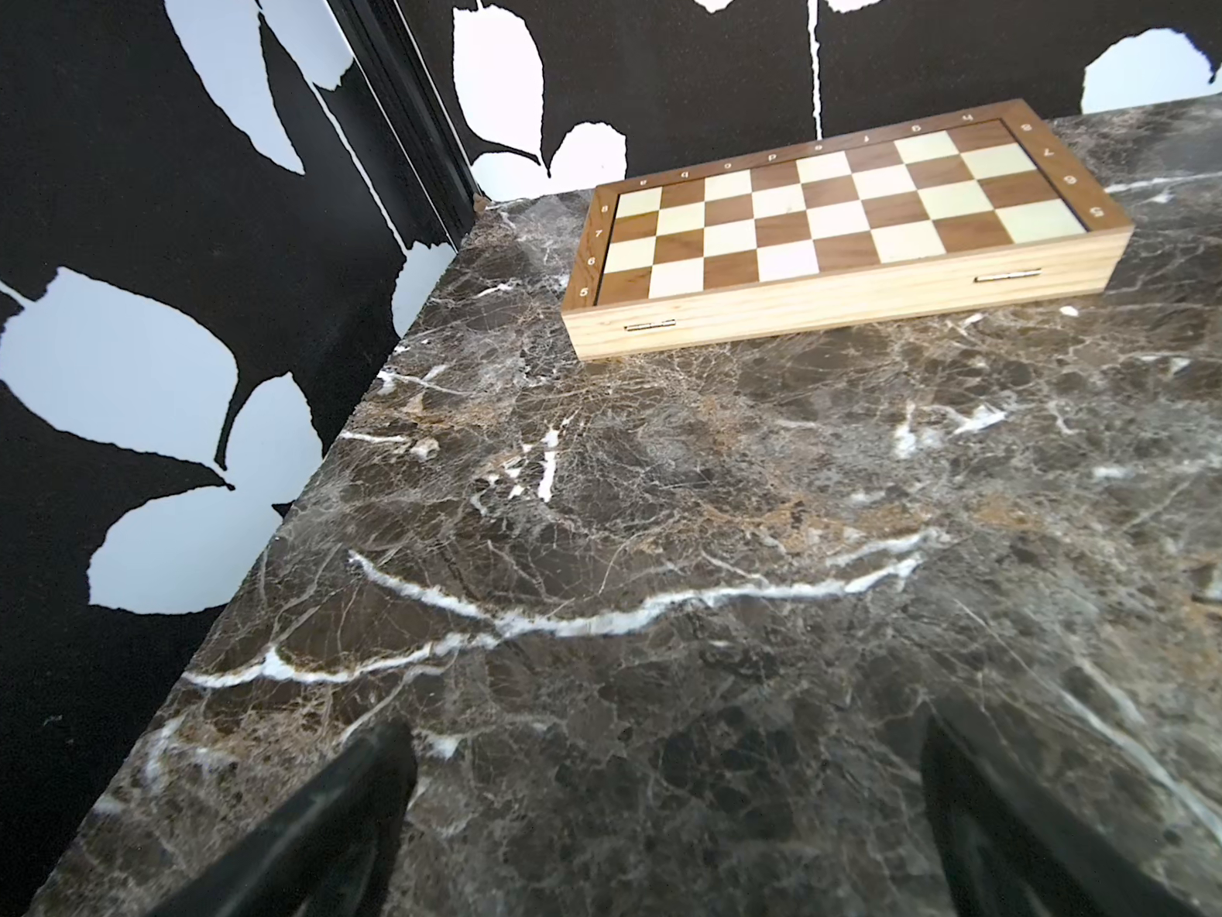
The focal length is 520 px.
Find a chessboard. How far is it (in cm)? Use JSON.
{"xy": [947, 212], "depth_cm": 23.4}
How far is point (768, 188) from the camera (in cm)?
28.0
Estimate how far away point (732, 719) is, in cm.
15.5
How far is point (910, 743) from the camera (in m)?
0.141
